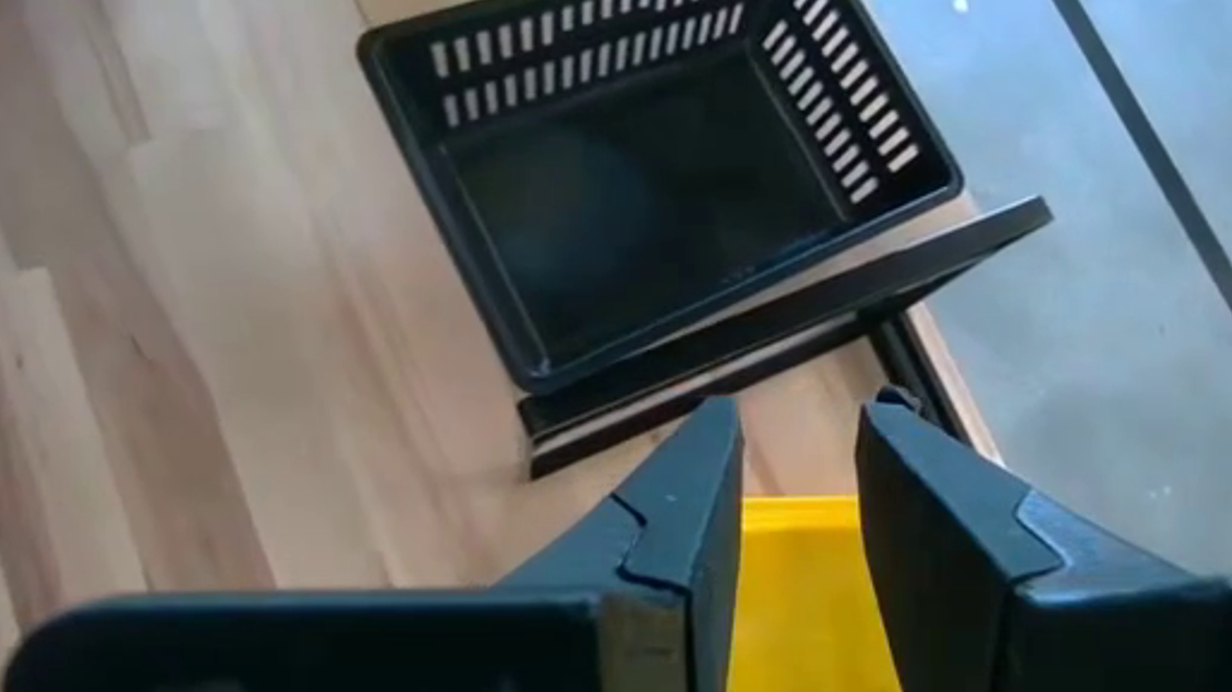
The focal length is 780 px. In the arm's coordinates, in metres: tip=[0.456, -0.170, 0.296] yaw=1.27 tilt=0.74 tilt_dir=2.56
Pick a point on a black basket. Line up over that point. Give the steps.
Black basket: pixel (665, 132)
Going straight down, the gripper lands at: (602, 525)
Offset right in the image ≈ 0.001 m
Offset up in the image ≈ 0.138 m
Image right, in the arm's axes = (cos(yaw), sin(yaw)) = (cos(1.27), sin(1.27)) = (0.296, 0.955)
Image up, in the arm's axes = (-sin(yaw), cos(yaw)) = (-0.955, 0.296)
Move = offset right × image right + offset up × image up = 0.001 × (0.296, 0.955) + 0.138 × (-0.955, 0.296) = (-0.131, 0.042) m
New position = tip + move = (0.456, -0.170) + (-0.131, 0.042) = (0.325, -0.128) m
Distance to move = √((-0.131)² + 0.042²) = 0.138 m
Already lined up (within 0.02 m)? 0.138 ≥ 0.02, so no
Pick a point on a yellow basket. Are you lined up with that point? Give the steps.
Yellow basket: pixel (808, 674)
Going straight down, the gripper lands at: (602, 525)
Offset right in the image ≈ 0.106 m
Offset up in the image ≈ -0.070 m
Image right, in the arm's axes = (cos(yaw), sin(yaw)) = (cos(1.27), sin(1.27)) = (0.296, 0.955)
Image up, in the arm's axes = (-sin(yaw), cos(yaw)) = (-0.955, 0.296)
Move = offset right × image right + offset up × image up = 0.106 × (0.296, 0.955) + (-0.070) × (-0.955, 0.296) = (0.098, 0.081) m
New position = tip + move = (0.456, -0.170) + (0.098, 0.081) = (0.554, -0.089) m
Distance to move = √(0.098² + 0.081²) = 0.127 m
Lined up (within 0.02 m)? 0.127 ≥ 0.02, so no
